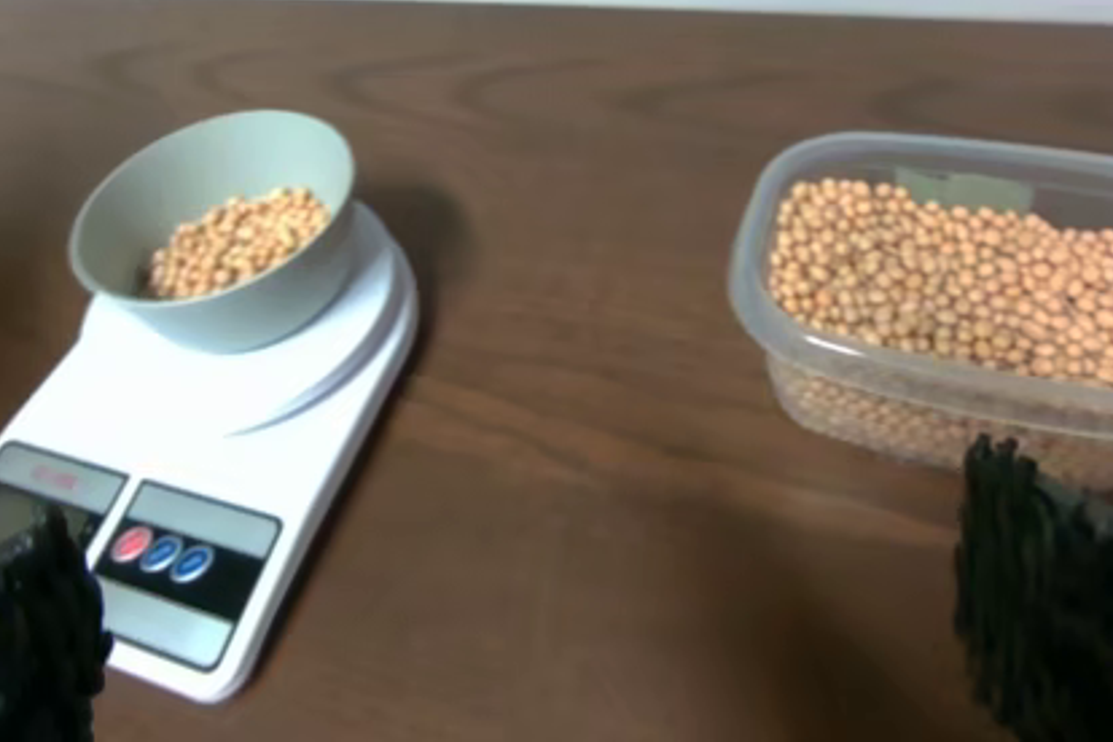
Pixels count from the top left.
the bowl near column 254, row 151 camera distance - 16.1 inches.
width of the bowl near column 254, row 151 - 4.7 inches.
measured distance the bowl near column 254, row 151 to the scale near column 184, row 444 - 5.4 inches.
